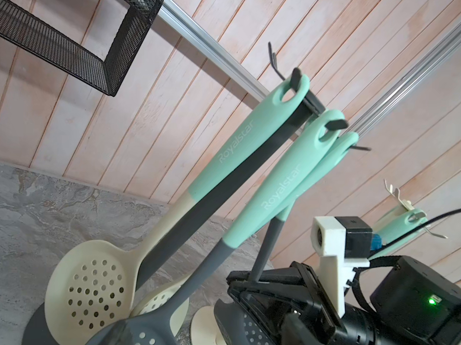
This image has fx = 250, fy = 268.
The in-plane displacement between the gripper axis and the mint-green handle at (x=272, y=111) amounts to 4.1 centimeters right and 5.6 centimeters up.
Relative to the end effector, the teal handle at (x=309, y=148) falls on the right.
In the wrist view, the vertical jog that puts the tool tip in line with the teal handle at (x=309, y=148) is 3.8 centimeters up.
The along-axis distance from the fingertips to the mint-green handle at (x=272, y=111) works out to 10.0 centimeters.
